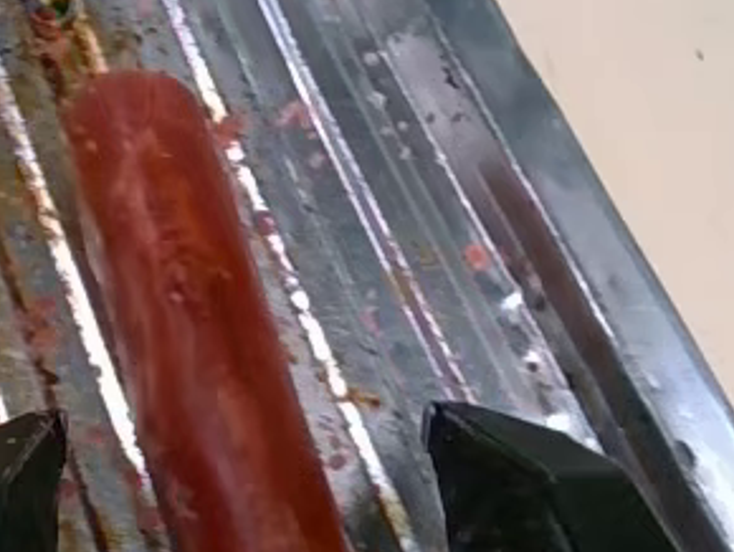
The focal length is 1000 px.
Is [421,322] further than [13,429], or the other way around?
[421,322]

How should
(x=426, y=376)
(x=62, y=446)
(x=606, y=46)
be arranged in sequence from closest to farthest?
(x=62, y=446)
(x=426, y=376)
(x=606, y=46)

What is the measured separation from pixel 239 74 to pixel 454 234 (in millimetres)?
35

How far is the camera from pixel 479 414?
0.367 ft

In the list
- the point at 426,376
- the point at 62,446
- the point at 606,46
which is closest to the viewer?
the point at 62,446

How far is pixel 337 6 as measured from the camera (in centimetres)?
14.2

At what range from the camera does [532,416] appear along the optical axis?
0.122 metres

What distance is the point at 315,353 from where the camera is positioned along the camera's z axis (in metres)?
0.118

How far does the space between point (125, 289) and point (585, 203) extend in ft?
0.201

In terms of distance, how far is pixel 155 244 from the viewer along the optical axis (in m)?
0.107

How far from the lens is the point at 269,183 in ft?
0.416

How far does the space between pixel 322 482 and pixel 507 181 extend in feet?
0.170

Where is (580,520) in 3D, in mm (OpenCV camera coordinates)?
(16, 19, 80)

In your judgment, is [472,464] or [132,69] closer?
[472,464]

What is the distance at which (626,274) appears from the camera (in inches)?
5.20

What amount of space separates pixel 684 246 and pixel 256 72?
62mm

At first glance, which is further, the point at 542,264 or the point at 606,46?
the point at 606,46

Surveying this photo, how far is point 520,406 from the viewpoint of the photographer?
12.2 cm

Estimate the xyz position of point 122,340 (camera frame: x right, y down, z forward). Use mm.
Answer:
(-27, 7, 107)

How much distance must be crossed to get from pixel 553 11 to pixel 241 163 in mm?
59

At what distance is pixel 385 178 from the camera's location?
132 mm

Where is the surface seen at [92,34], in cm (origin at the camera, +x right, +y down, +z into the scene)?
(-3.5, -3.1, 12.9)

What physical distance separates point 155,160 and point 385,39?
44 mm
